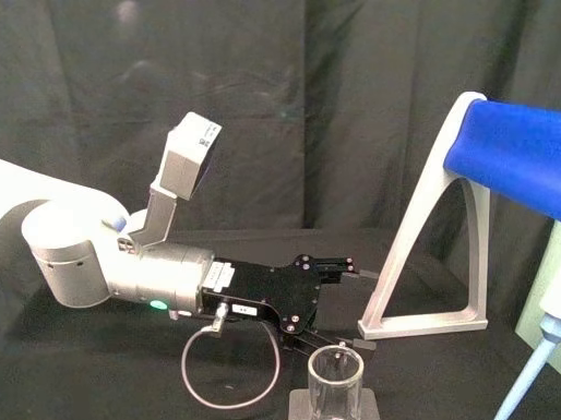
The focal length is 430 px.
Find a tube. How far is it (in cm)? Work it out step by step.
Pixel: (335, 366)
Edge pixels: (311, 417), (359, 417)
Size in the image = 359 − 311 = 48 px
Actual size ≈ 1.5 cm
Distance from the camera = focal length × actual size / size in the image = 430 × 1.5 / 48 = 13.4 cm
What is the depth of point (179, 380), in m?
0.427
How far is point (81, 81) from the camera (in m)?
0.673
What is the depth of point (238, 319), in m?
0.370
